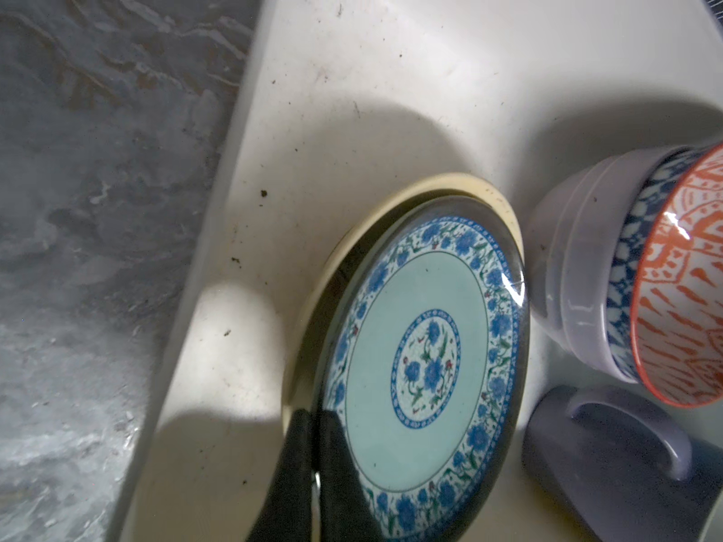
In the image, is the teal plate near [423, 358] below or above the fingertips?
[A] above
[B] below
[A] above

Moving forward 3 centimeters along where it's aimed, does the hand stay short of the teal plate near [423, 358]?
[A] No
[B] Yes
[B] Yes

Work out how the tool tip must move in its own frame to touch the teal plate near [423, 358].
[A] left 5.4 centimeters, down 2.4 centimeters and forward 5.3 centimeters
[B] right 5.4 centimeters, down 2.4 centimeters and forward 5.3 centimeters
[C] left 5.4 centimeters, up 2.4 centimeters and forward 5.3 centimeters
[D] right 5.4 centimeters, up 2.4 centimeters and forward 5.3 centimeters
[B] right 5.4 centimeters, down 2.4 centimeters and forward 5.3 centimeters

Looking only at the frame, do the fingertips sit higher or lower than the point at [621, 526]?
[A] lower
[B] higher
[B] higher

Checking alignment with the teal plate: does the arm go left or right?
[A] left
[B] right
[B] right

